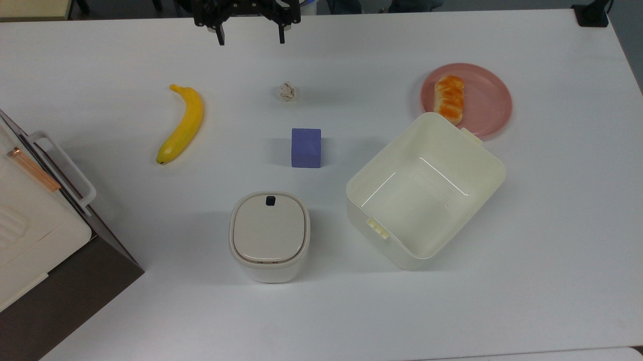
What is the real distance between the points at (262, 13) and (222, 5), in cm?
5.6
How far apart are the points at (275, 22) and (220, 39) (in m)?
0.092
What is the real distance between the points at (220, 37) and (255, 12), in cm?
7.5
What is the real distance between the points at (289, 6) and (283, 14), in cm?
3.4
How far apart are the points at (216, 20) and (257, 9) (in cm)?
6.7
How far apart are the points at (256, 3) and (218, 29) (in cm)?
8.4
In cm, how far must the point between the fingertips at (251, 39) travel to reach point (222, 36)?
4.4
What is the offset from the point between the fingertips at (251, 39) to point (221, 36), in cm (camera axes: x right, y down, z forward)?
-4.3, 0.3, -2.3
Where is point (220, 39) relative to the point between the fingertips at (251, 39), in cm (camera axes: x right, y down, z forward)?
-4.4, 0.6, -2.0
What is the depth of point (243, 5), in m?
0.618
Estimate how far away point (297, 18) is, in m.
0.647
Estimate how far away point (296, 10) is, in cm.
63.2
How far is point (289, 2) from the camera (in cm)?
61.7
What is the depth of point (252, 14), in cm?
63.6
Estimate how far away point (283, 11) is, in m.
0.658
